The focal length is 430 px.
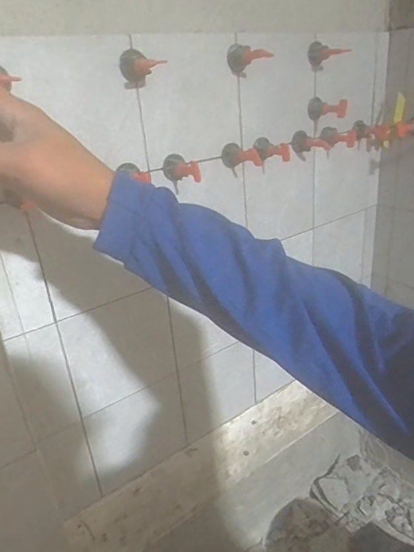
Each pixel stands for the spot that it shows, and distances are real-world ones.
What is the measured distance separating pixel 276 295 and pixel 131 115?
0.302 metres

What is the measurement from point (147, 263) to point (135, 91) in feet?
0.840

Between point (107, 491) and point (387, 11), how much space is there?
2.912 feet

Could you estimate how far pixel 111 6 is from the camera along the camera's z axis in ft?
1.530

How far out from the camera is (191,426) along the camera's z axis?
2.281 feet

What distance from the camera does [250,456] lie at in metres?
0.812

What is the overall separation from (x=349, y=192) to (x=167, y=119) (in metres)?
0.400

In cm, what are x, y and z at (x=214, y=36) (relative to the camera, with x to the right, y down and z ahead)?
(0.9, -29.4, 52.3)

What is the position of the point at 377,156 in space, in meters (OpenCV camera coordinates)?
(0.319, -0.224, 0.791)

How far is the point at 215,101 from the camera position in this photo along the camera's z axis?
0.554 meters

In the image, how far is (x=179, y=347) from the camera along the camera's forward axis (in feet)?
2.071

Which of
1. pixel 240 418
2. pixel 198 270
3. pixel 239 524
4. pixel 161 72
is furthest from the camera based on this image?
pixel 239 524

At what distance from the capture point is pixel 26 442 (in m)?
0.330

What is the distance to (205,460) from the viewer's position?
0.734 m

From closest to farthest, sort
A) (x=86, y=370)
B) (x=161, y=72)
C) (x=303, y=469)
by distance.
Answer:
(x=161, y=72) < (x=86, y=370) < (x=303, y=469)

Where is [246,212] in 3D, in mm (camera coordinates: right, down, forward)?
(60, -96, 642)

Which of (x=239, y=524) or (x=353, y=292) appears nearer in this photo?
(x=353, y=292)

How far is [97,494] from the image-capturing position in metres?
0.626

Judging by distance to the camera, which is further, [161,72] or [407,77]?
[407,77]

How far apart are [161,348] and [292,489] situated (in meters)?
0.613

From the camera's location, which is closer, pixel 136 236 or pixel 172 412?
pixel 136 236

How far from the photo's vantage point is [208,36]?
0.516 metres

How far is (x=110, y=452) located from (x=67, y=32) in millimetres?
539
